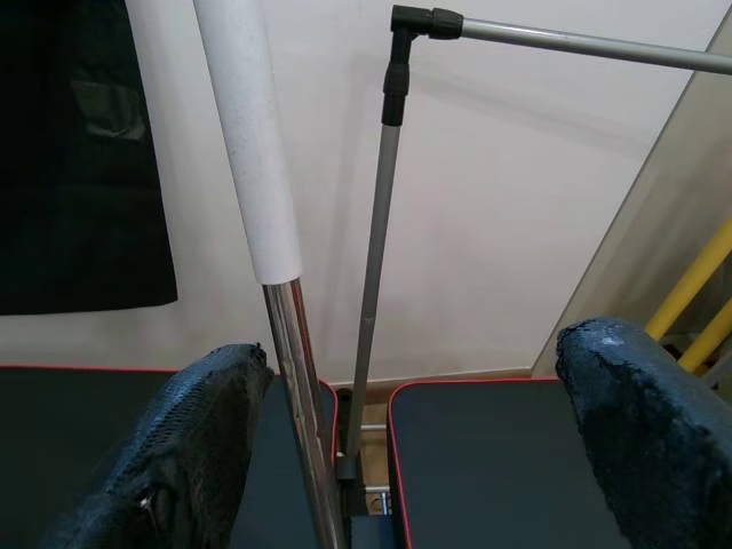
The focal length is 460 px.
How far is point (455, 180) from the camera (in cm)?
66.3
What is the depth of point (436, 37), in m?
0.438
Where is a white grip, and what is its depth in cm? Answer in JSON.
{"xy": [232, 23], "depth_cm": 13.8}
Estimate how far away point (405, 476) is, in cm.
39.9
